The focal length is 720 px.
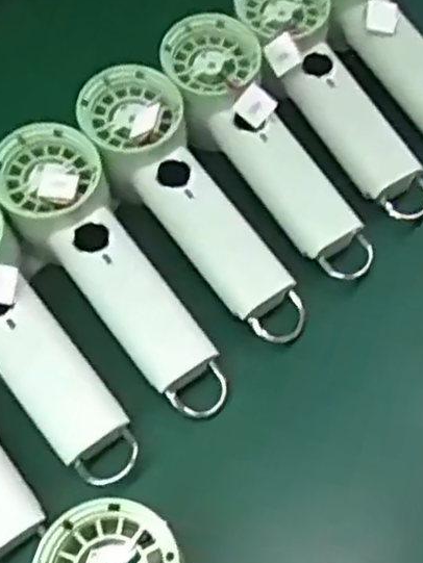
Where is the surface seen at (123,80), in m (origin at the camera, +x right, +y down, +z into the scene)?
(-0.053, -0.124, 0.482)

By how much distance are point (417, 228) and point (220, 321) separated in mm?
144

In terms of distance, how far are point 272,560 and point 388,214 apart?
0.227 metres

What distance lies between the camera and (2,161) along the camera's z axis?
17.80 inches

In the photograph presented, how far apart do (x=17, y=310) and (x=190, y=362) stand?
101mm

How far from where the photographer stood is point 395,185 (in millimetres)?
456

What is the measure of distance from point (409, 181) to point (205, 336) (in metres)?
0.166

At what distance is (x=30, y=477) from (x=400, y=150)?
30.0cm

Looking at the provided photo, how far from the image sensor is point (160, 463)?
15.70 inches

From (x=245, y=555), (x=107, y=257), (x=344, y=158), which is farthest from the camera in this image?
(x=344, y=158)

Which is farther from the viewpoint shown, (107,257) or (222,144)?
(222,144)

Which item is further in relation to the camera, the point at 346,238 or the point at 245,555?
the point at 346,238

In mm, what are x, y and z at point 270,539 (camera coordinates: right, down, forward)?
(33, 147, 394)

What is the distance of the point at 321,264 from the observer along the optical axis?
0.447 m

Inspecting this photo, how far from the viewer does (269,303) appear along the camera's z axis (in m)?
0.428

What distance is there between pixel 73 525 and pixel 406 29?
1.260ft

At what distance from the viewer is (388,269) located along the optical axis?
44.8 cm

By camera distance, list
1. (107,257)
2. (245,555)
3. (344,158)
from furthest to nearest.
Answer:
(344,158), (107,257), (245,555)

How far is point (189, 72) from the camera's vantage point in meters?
0.490

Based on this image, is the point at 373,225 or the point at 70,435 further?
the point at 373,225

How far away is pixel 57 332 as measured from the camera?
42.1 cm

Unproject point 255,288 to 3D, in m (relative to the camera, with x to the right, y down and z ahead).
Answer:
(0.027, 0.005, 0.433)

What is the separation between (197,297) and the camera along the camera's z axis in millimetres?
436
